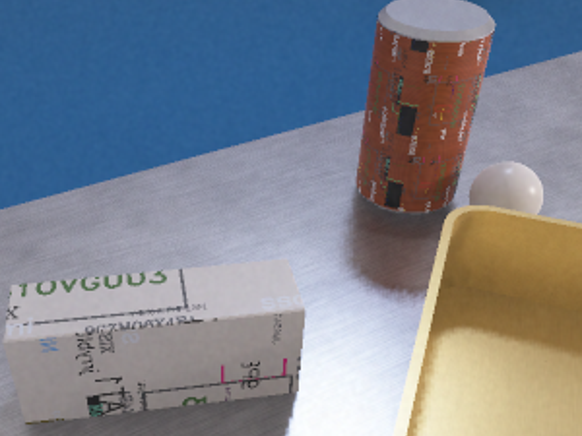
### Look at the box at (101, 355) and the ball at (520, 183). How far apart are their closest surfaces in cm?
16

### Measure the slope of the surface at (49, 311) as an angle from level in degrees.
0

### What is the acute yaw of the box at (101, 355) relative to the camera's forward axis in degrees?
75

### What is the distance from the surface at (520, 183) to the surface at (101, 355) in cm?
27

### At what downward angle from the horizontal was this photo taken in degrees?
35

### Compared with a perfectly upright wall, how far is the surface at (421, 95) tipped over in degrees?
0

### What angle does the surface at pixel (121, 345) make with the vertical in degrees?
0

